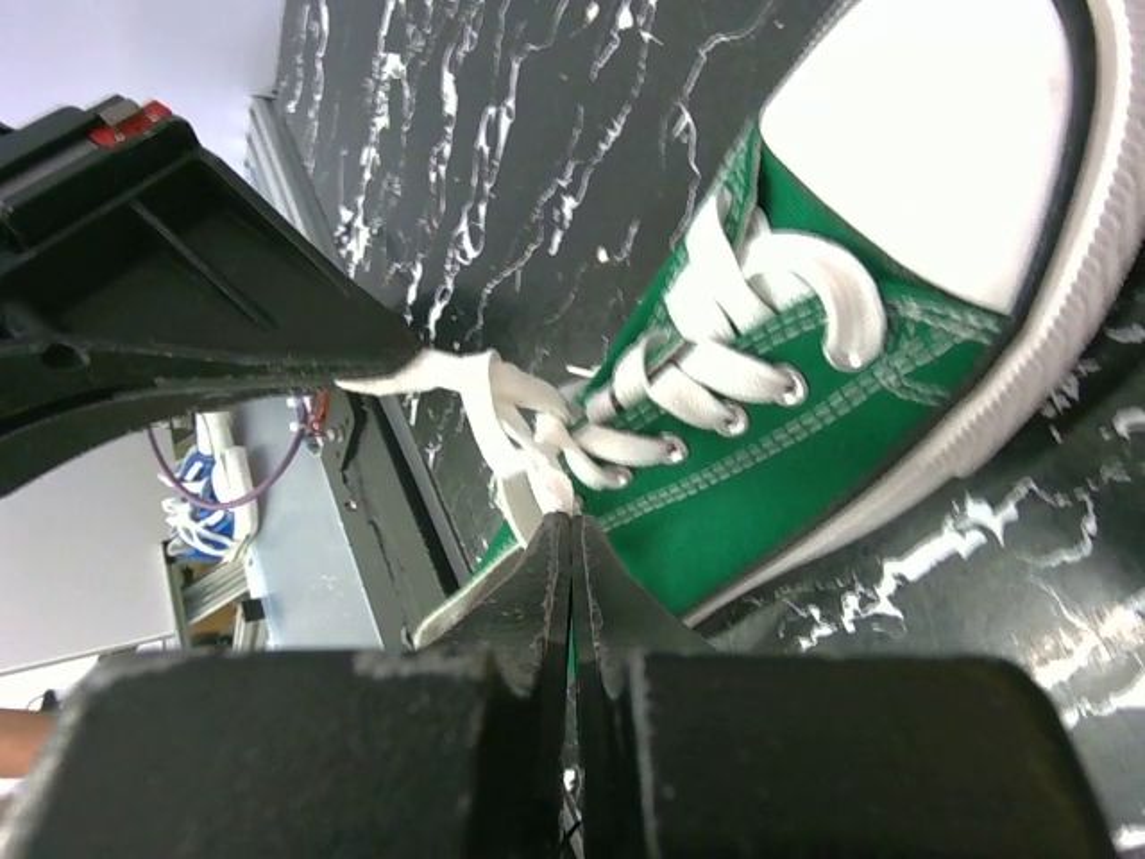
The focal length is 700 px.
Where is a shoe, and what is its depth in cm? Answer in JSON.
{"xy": [907, 249], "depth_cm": 13.2}
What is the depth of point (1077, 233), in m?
0.12
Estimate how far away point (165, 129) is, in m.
0.17
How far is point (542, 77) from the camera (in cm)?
29.1
